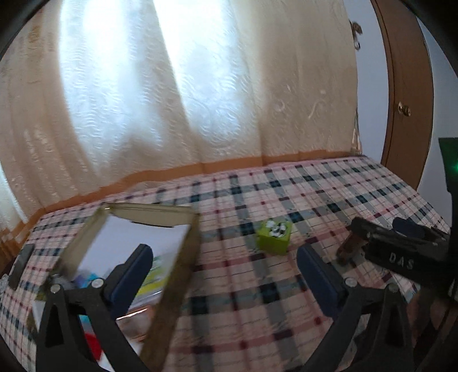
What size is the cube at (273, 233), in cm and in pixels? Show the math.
Physical size ≈ 4.7 cm
Edge pixels: (272, 255), (275, 220)
Size in the image = sqrt((275 - 272)^2 + (255 - 220)^2) = 35 px
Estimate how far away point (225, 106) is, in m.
0.324
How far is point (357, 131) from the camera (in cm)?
44.3
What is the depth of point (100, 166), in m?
0.349
